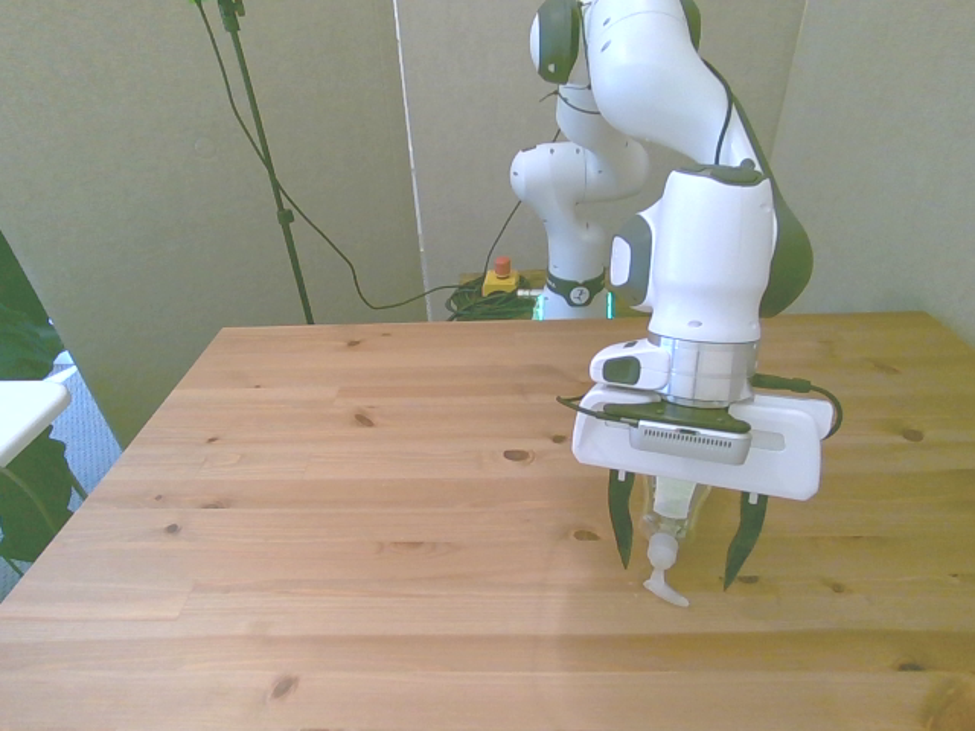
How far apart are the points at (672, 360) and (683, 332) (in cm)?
2.3
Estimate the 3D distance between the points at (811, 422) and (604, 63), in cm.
40.4
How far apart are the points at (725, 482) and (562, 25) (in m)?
0.562
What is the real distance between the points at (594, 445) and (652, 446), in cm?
4.9
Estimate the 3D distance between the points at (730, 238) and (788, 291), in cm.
13.9
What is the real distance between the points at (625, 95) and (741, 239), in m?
0.260
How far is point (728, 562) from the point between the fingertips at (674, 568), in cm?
5.1
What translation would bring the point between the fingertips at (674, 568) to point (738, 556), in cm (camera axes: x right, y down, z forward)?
4.3, -2.2, -3.6
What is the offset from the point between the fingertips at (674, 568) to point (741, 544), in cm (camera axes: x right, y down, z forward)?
4.4, -3.4, -3.9
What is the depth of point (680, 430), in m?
0.497
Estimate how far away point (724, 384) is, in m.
0.454
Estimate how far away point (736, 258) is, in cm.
43.1
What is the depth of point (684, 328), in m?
0.454
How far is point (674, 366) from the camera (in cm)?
46.3
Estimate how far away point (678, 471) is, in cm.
50.2
